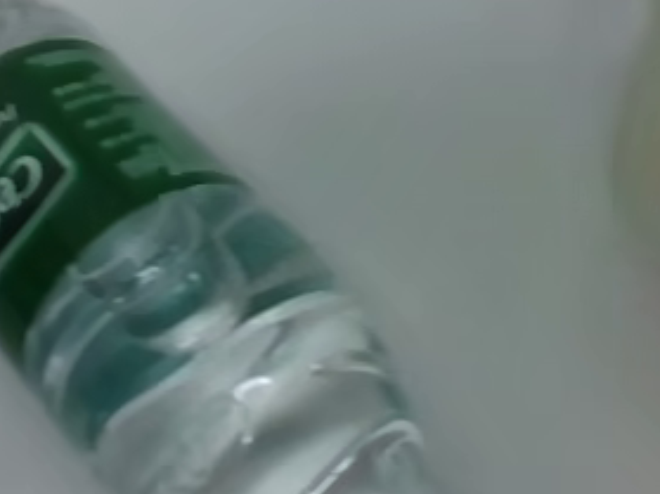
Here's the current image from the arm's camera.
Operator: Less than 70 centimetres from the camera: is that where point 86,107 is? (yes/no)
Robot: Yes
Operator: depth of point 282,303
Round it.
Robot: 26 centimetres
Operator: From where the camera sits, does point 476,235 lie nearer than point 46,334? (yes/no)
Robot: No
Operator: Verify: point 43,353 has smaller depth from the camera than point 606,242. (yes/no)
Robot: Yes
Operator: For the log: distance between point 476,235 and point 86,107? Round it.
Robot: 9 centimetres
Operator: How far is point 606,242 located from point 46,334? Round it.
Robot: 13 centimetres
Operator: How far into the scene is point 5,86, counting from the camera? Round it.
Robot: 29 centimetres
